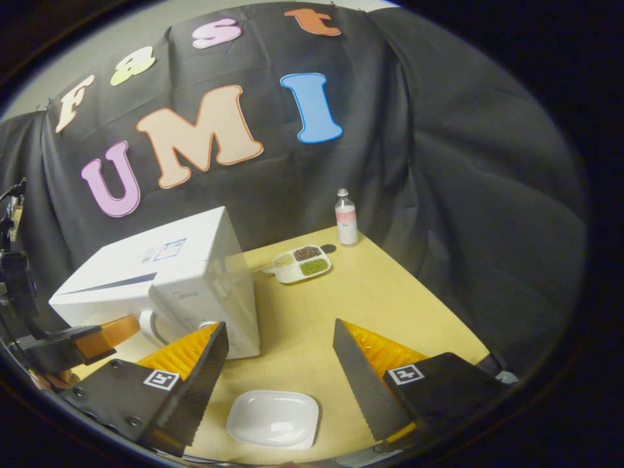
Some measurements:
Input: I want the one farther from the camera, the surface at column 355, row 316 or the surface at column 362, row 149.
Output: surface at column 362, row 149
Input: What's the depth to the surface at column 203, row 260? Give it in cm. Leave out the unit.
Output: 23.2
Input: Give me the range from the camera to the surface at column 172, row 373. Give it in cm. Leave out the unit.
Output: 5.5
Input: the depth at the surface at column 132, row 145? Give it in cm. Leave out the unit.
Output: 42.7
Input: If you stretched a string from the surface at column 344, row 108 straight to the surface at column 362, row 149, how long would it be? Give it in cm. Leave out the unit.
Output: 17.7
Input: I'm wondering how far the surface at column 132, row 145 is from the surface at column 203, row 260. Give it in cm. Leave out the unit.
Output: 61.1
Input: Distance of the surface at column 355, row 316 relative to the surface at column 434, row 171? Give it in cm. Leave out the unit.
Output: 62.2
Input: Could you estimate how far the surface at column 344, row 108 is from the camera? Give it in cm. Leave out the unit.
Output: 57.0
